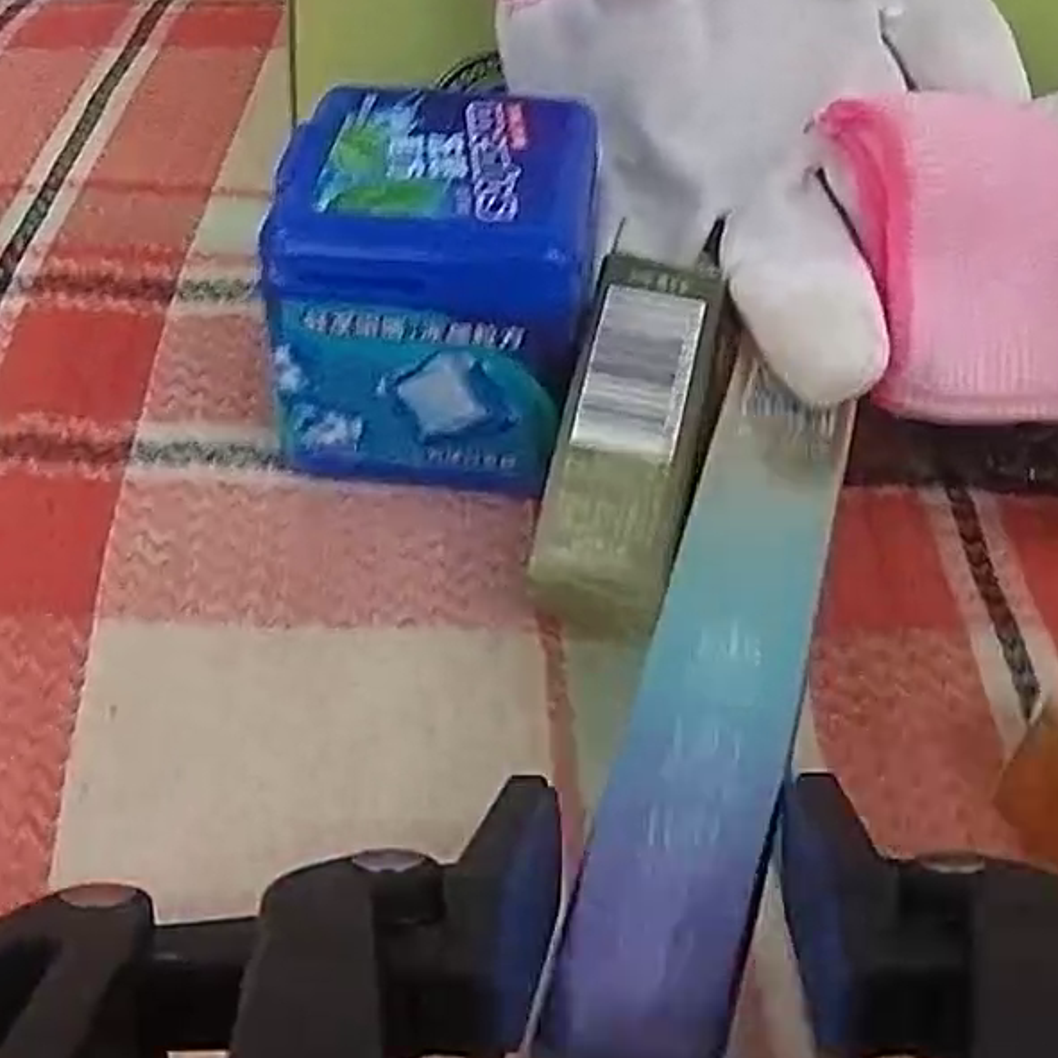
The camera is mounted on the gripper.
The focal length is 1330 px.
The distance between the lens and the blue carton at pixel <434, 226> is 207 mm.
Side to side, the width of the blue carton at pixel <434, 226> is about 53 mm.
